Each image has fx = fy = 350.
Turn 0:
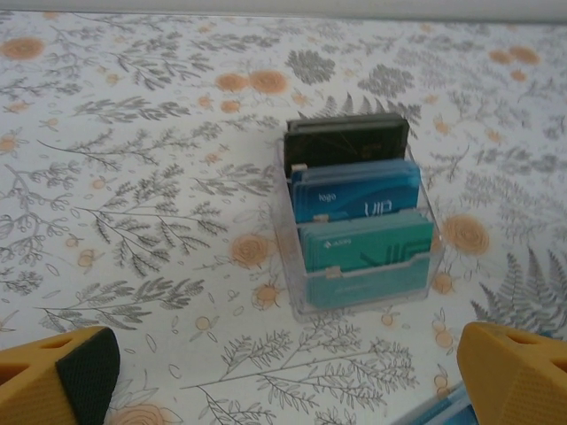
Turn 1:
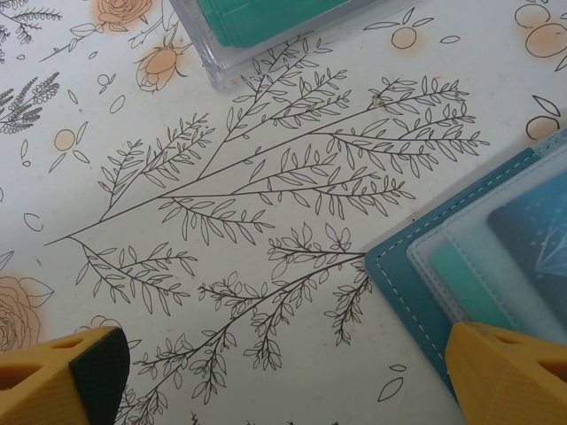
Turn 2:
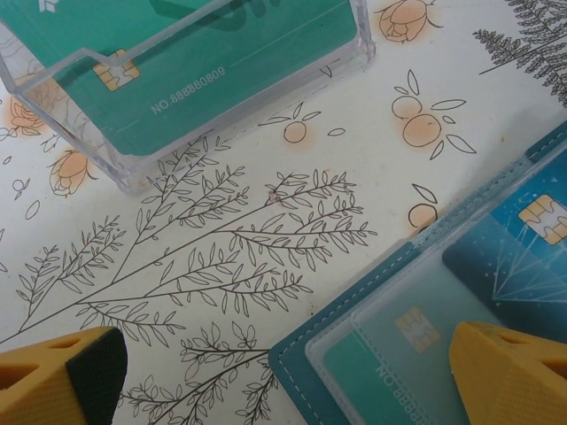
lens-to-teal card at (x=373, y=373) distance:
4 inches
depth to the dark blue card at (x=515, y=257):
4 inches
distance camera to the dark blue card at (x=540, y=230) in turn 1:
4 inches
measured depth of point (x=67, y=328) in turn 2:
5 inches
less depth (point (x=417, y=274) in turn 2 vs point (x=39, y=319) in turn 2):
point (x=417, y=274) in turn 2
